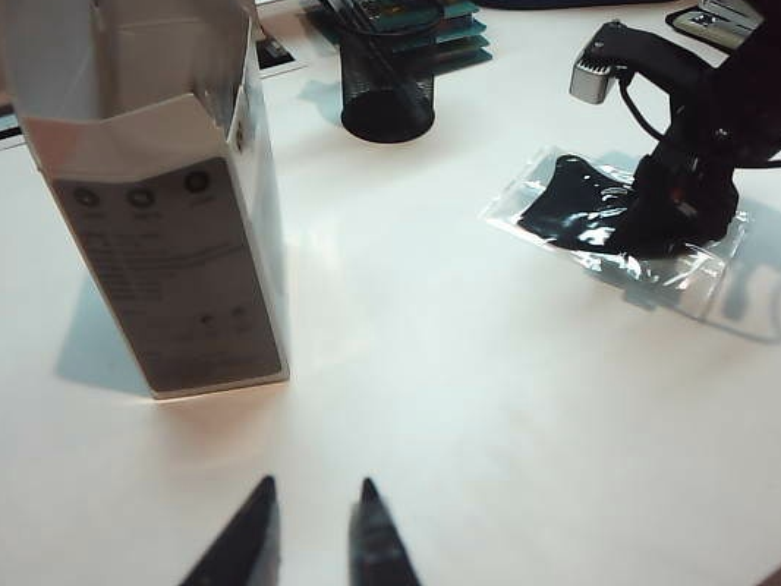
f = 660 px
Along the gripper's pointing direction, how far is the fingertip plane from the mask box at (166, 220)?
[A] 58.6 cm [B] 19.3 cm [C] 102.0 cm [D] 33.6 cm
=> [B]
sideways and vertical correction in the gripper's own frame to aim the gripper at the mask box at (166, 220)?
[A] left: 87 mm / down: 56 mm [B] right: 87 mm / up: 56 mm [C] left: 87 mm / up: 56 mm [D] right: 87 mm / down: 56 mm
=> [A]
